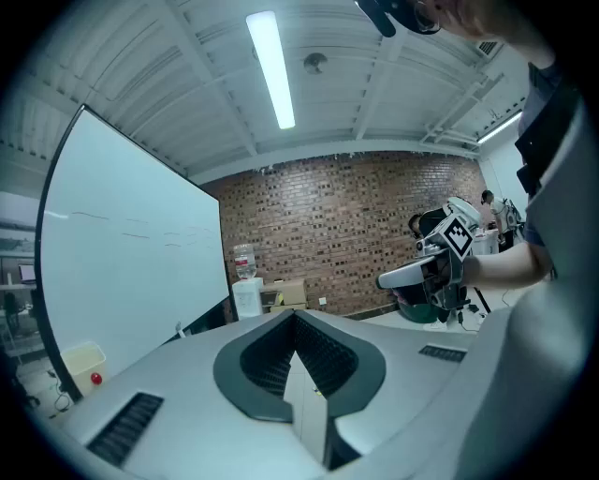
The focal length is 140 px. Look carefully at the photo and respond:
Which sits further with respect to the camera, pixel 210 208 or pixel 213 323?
pixel 213 323

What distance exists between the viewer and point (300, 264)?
6.128 feet

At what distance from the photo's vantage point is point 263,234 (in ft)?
6.38

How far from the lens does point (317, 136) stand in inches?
78.76

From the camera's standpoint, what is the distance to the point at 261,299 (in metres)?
1.55

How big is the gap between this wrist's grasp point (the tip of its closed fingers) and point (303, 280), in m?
1.67

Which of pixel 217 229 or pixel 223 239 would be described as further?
pixel 223 239

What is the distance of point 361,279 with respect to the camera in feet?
5.82

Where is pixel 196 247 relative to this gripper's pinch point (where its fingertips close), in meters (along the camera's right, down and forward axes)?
(-0.632, 0.029, 0.698)

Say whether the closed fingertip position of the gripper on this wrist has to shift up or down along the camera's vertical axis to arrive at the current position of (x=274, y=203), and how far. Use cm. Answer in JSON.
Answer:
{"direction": "up", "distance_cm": 49.7}

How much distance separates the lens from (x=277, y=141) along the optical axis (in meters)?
2.04

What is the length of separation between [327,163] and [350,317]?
7.329 ft

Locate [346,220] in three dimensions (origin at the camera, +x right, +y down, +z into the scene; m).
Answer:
(0.733, -0.198, 1.854)

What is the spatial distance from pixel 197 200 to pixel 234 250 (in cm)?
88.5

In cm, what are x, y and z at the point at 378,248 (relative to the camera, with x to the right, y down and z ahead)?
(118.6, 18.9, 178.1)

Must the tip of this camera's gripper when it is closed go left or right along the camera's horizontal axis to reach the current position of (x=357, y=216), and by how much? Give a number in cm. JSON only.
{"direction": "right", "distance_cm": 87.6}

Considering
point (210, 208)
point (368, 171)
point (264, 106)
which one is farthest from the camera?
point (368, 171)

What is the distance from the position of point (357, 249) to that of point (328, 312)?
0.95 metres

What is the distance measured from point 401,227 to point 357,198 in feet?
2.55

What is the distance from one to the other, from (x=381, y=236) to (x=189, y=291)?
2.16m

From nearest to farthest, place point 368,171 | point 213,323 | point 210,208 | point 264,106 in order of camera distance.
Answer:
point 210,208, point 264,106, point 213,323, point 368,171

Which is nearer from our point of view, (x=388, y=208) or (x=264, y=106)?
(x=264, y=106)

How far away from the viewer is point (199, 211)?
89.9cm

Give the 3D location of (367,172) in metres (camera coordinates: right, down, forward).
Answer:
(1.110, -0.931, 1.872)

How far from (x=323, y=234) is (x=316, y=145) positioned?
4.577 ft

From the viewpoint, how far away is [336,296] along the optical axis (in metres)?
1.79

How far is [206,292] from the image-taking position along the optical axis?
82.3 centimetres
